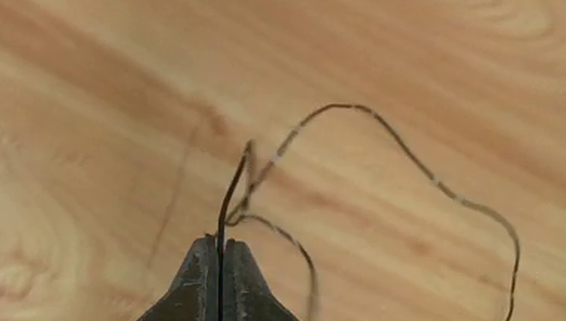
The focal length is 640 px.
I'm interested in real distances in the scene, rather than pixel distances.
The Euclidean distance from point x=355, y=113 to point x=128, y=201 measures 10.7 centimetres.
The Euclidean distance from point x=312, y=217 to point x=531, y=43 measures 14.0 centimetres.
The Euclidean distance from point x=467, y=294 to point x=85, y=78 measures 19.9 centimetres.
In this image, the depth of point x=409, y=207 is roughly 29.8 centimetres.
